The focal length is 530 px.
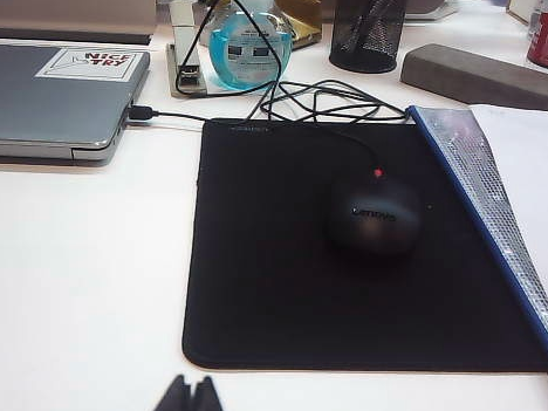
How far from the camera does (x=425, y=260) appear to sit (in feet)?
1.149

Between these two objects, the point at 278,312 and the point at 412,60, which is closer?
the point at 278,312

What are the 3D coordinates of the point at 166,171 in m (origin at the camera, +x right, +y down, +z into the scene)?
(-0.086, -0.027, 0.422)

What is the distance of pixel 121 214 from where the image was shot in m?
0.369

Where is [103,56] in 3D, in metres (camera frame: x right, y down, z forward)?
(-0.186, -0.162, 0.568)

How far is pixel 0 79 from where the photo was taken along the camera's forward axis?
49.7 centimetres

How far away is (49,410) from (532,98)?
0.508 metres

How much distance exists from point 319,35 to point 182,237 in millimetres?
470

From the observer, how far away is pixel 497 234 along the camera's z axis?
0.360 metres

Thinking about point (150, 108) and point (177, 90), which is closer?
point (150, 108)

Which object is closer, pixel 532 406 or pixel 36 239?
pixel 532 406

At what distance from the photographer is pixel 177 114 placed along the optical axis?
0.501m

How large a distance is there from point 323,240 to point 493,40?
0.575 meters

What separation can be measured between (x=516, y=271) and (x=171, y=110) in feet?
1.105

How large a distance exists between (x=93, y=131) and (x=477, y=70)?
1.306ft

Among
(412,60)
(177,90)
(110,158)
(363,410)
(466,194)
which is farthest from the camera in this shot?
(412,60)

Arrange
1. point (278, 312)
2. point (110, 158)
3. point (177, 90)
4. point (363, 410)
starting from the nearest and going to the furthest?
point (363, 410)
point (278, 312)
point (110, 158)
point (177, 90)

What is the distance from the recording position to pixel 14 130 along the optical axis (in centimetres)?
41.3

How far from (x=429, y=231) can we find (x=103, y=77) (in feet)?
1.121

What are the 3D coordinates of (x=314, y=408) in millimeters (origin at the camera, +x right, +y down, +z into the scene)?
(19, 95, 255)

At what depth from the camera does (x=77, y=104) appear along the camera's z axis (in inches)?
18.15

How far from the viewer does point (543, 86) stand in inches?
21.63

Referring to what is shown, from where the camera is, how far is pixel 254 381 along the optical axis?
26.5cm
